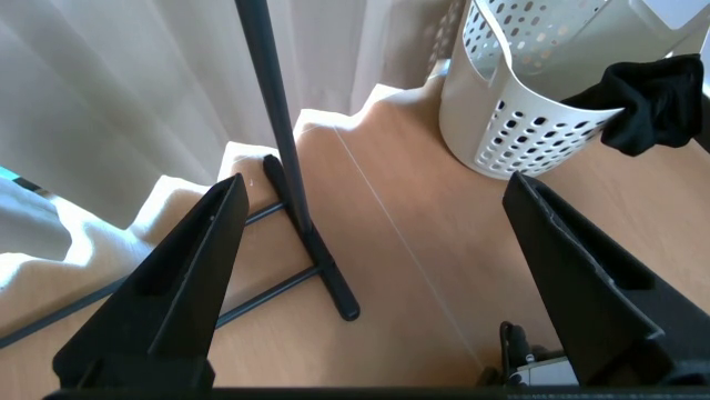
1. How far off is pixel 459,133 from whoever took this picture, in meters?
0.795
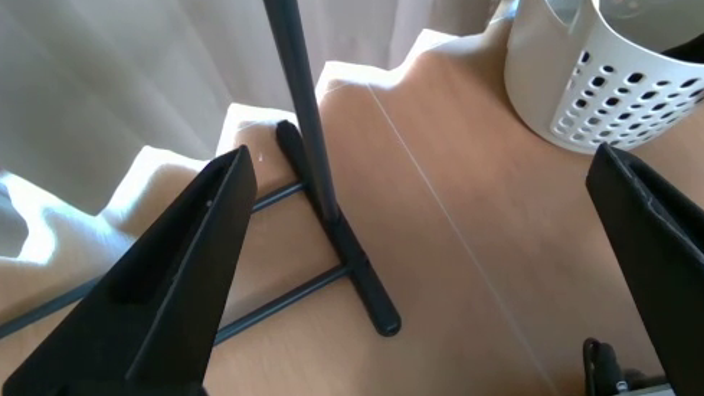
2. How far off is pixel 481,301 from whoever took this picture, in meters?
0.752
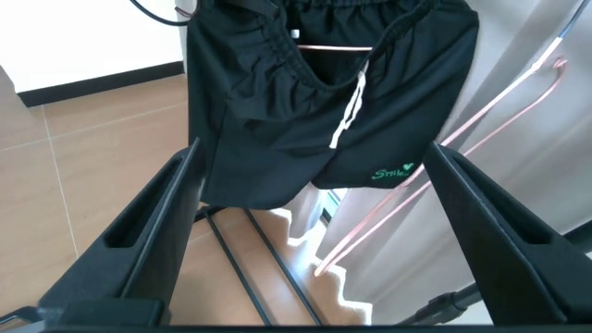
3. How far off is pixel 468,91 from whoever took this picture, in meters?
0.481
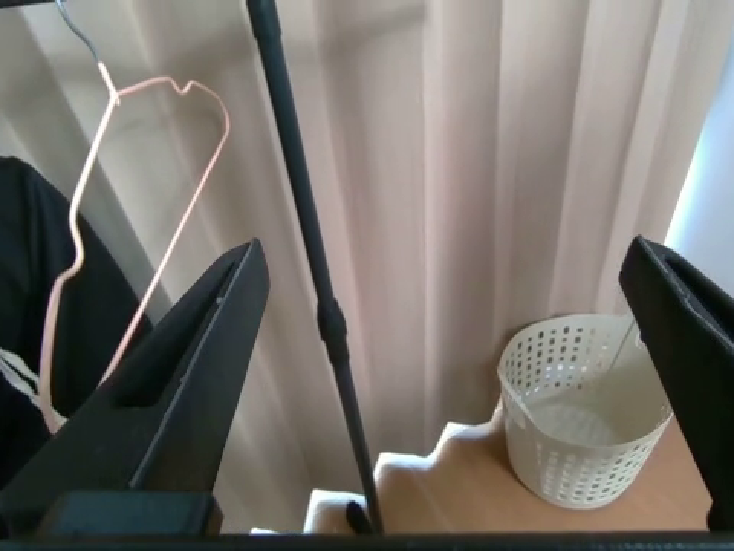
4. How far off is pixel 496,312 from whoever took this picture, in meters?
1.111
